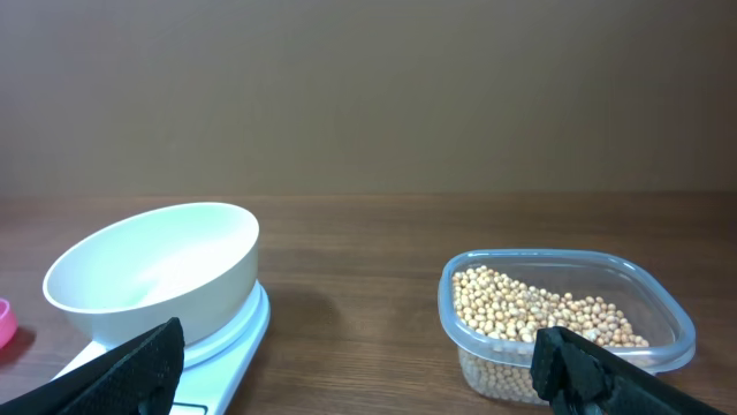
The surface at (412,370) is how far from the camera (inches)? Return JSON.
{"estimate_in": 12.3}
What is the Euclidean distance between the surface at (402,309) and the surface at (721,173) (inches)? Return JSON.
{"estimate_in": 21.2}
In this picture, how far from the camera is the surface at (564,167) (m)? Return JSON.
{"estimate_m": 0.577}
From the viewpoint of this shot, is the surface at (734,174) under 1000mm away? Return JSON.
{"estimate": true}
